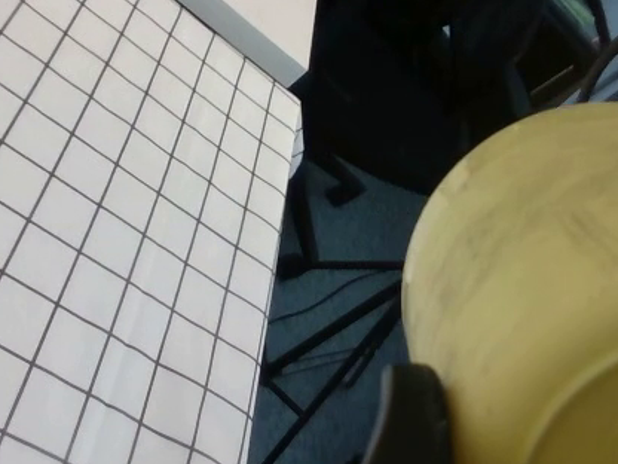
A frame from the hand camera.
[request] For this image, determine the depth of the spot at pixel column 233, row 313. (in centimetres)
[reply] About 72.6 cm.
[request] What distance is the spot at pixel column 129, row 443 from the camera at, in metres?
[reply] About 0.583 m.
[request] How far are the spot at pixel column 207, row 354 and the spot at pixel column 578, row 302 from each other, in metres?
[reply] About 0.591 m.
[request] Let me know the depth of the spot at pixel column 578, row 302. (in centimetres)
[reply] About 10.1 cm.
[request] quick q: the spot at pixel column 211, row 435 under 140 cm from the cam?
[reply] Yes.
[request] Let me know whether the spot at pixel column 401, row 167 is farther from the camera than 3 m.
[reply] No.
